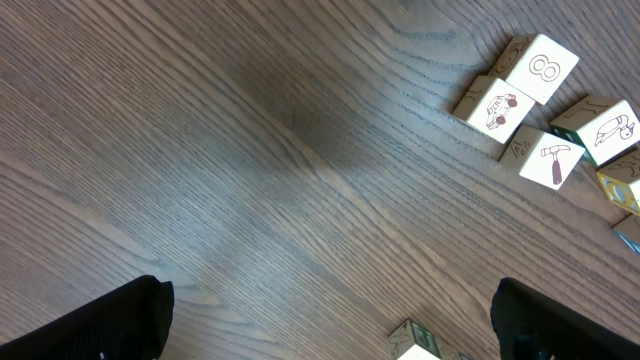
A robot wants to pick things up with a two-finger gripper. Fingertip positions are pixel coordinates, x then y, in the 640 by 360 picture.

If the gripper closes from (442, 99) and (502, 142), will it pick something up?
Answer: Yes

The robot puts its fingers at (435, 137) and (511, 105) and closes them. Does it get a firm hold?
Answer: No

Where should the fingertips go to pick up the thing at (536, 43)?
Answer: [[468, 65], [534, 111]]

